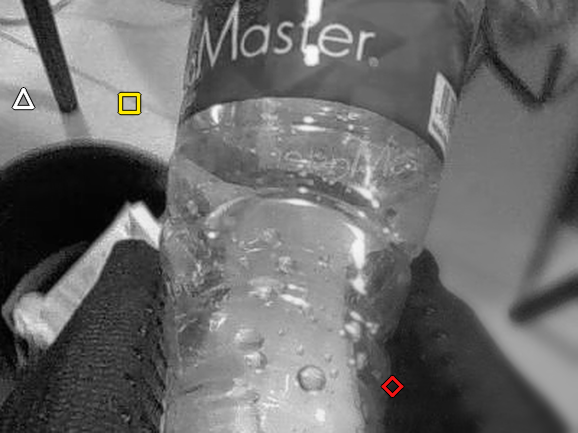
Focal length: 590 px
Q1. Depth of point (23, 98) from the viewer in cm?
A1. 83.1 centimeters.

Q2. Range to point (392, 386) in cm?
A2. 8.4 centimeters.

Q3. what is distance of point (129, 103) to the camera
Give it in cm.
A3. 85.8 centimeters.

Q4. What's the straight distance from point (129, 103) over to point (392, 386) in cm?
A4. 83.8 centimeters.

